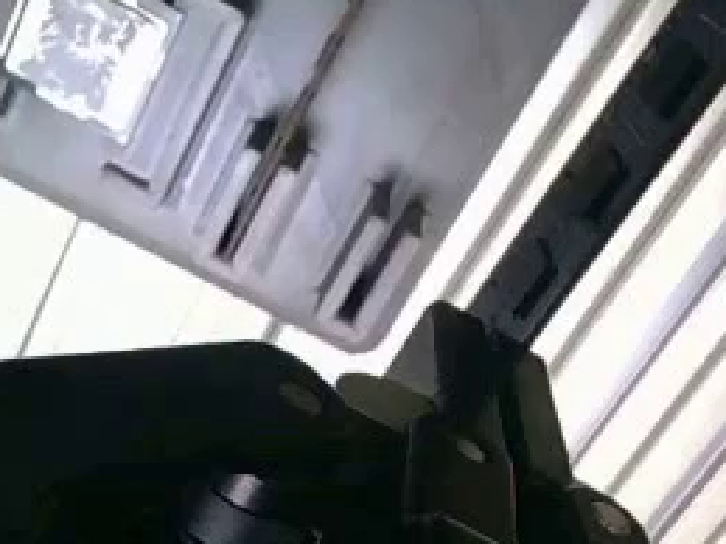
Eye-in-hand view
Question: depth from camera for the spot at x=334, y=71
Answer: 293 millimetres

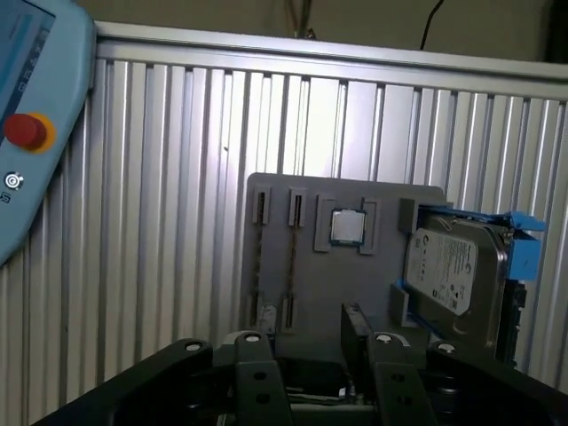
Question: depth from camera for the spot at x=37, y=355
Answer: 379 millimetres

